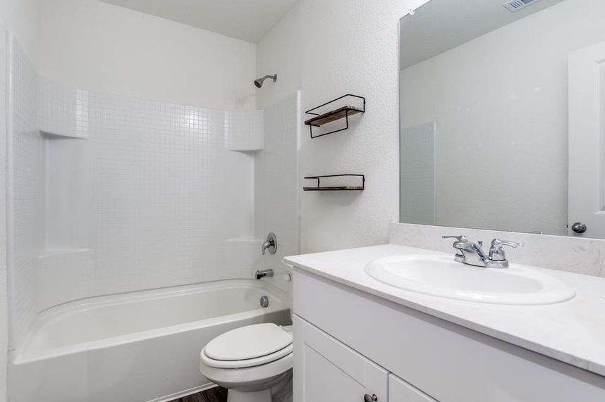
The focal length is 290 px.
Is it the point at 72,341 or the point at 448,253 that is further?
the point at 72,341

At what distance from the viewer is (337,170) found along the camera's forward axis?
1.65m

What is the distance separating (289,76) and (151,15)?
1.15m

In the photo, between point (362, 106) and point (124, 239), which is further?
point (124, 239)

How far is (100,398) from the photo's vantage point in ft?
4.62

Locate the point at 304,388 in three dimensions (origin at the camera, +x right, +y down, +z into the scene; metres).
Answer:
(0.01, 0.62, 0.96)

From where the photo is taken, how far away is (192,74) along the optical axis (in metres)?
2.38

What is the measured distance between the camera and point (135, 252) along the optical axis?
2118mm

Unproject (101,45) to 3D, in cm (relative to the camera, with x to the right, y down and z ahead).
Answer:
(-140, -109, 205)

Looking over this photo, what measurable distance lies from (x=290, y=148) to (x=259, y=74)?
0.95m

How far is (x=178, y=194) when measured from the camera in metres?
2.29

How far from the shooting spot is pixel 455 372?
546 mm

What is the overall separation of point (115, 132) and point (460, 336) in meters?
2.35

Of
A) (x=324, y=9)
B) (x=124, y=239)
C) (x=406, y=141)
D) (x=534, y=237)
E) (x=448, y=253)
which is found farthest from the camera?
(x=124, y=239)

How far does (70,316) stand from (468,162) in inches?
93.1

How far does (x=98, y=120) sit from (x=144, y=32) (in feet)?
2.52

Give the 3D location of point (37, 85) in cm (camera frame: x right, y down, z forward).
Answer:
(-158, -69, 174)

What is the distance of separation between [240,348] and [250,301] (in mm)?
1073

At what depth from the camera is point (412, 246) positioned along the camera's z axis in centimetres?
122

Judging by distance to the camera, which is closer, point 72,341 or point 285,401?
point 285,401

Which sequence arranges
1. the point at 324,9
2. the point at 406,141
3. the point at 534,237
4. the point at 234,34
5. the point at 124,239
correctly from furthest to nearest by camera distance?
the point at 234,34
the point at 124,239
the point at 324,9
the point at 406,141
the point at 534,237

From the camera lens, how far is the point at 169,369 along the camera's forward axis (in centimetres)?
155

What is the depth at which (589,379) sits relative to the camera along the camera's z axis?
40 centimetres
